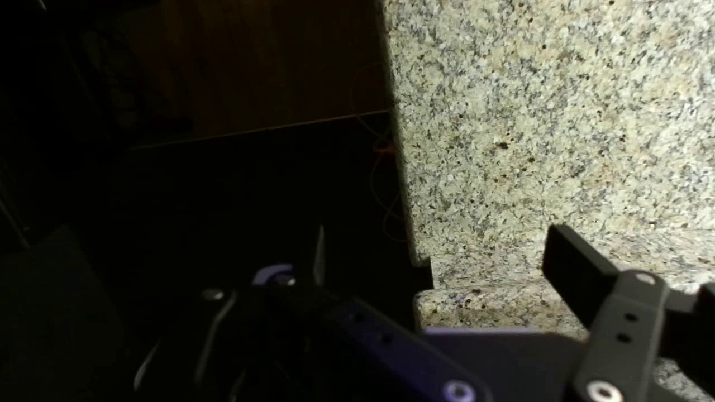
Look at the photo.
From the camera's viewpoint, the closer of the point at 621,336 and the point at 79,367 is the point at 621,336.
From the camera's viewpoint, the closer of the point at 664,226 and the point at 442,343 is the point at 442,343.
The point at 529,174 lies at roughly 530 millimetres from the camera.
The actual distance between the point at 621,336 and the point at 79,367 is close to 2143 millimetres.
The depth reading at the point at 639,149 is 505 millimetres.
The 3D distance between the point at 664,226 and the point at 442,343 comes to 603 millimetres.
